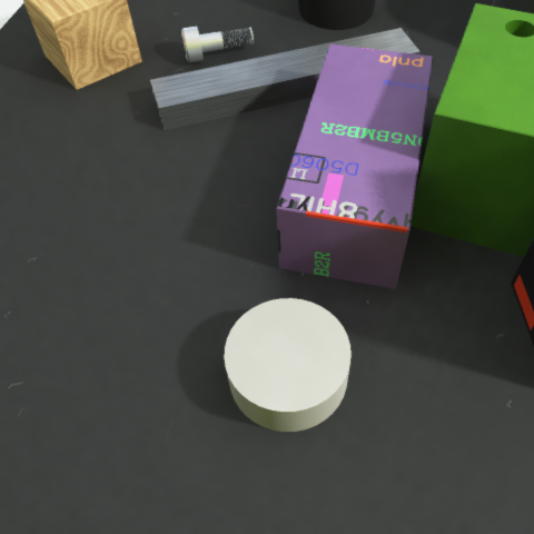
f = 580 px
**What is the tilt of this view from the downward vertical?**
36 degrees.

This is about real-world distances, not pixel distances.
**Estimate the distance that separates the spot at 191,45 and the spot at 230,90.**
5.7 centimeters.

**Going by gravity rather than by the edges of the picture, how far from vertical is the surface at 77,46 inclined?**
0 degrees.

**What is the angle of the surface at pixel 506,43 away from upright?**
90 degrees.

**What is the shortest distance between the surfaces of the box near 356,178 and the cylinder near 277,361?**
3.0 centimeters.

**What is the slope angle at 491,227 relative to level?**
90 degrees.

